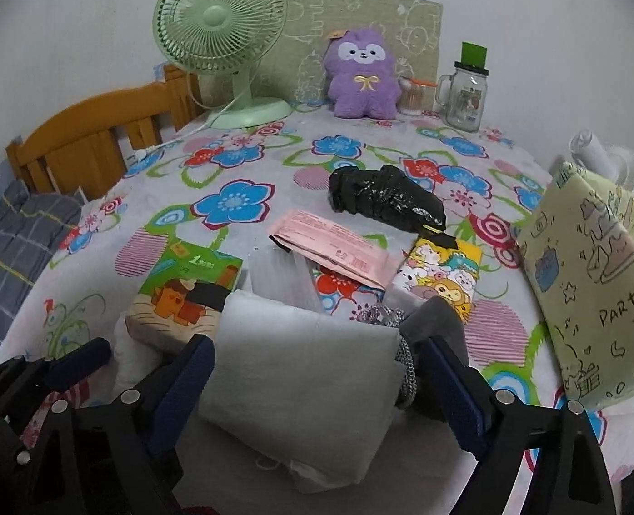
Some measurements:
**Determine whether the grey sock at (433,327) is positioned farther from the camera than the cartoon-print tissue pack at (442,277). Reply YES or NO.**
NO

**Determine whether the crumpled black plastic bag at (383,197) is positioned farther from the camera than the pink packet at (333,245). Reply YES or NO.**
YES

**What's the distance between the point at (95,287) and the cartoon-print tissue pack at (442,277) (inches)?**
It comes to 10.8 in.

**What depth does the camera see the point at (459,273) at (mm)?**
Maybe 163 mm.

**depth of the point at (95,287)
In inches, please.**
About 7.4 in.

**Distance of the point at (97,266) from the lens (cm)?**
It's 20.7 cm away.

